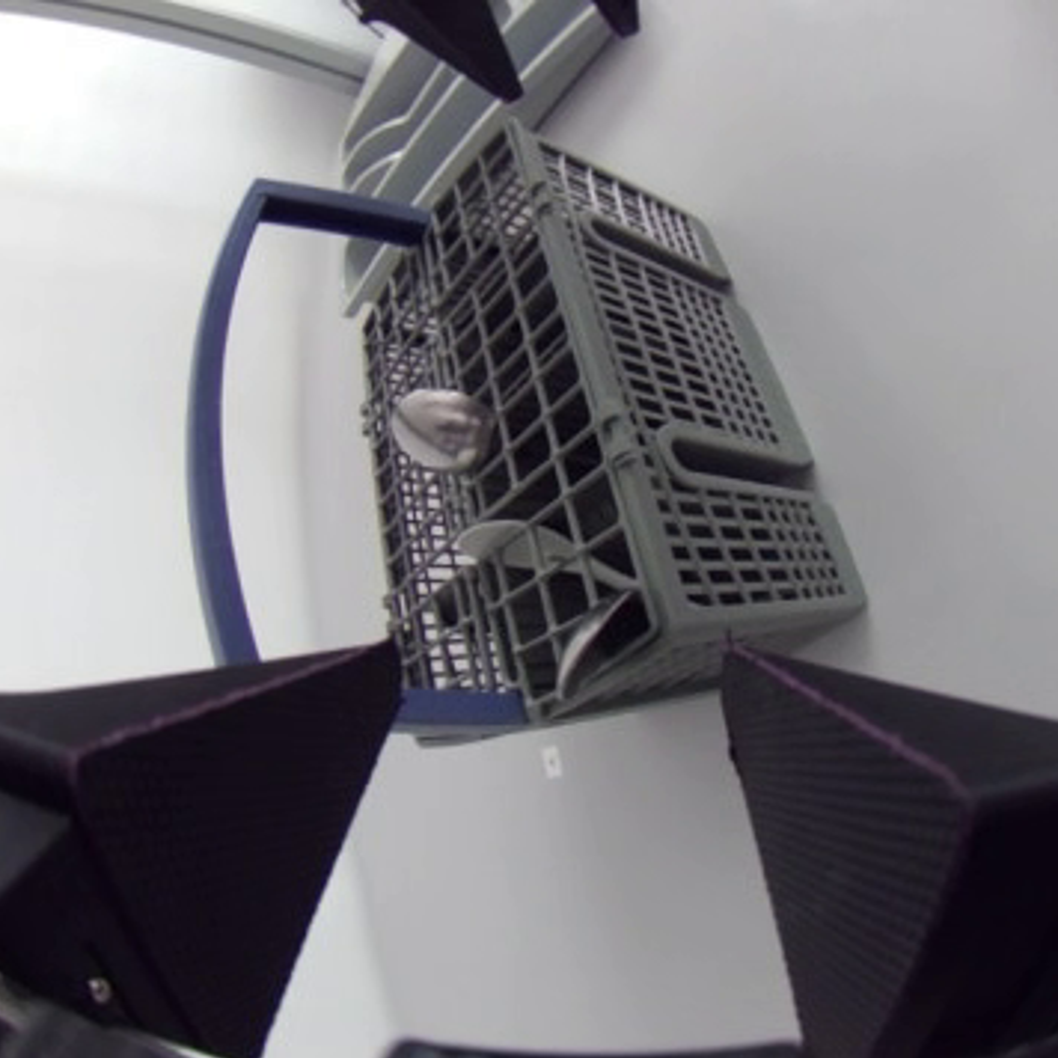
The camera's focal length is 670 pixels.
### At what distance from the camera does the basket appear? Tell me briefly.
Maybe 8.6 inches.

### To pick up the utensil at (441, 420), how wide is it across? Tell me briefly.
Approximately 1.3 inches.

